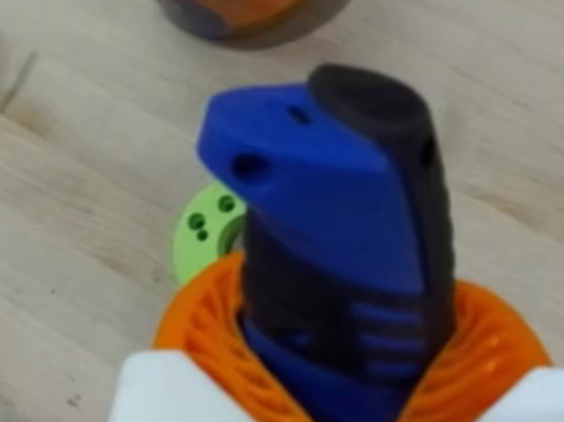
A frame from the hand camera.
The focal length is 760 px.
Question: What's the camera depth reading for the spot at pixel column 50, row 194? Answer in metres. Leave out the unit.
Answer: 0.464

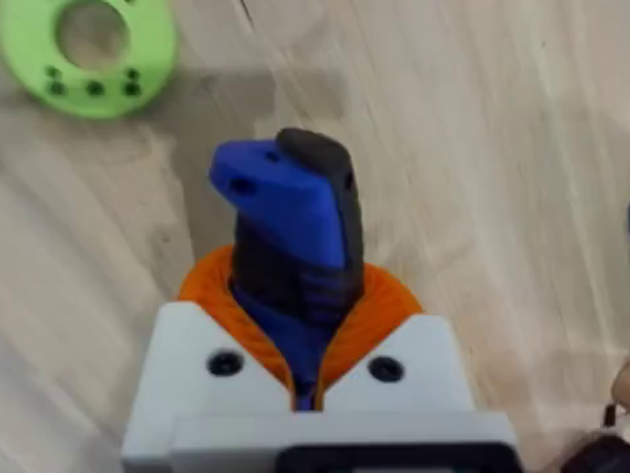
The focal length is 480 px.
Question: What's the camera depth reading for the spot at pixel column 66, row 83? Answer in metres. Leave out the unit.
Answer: 0.244

